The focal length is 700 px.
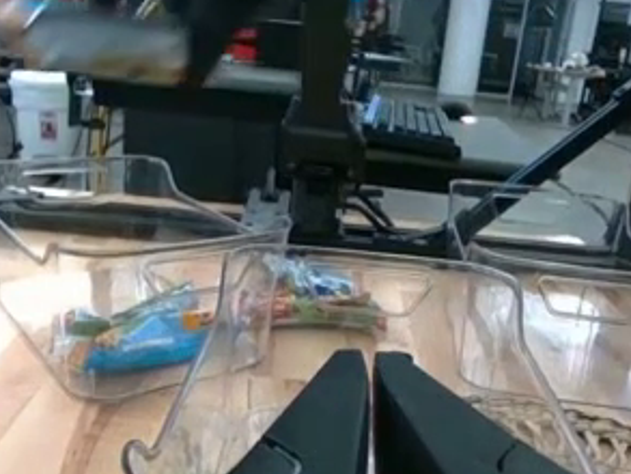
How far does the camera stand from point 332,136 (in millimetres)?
726

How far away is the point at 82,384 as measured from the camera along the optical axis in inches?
17.88

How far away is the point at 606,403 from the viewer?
548mm

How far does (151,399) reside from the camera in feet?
1.530

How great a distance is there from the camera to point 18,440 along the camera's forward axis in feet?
1.333

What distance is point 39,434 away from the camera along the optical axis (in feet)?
1.364

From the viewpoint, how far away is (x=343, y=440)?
7.4 centimetres

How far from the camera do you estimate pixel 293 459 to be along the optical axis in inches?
2.74

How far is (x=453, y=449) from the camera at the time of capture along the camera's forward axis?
2.84 inches
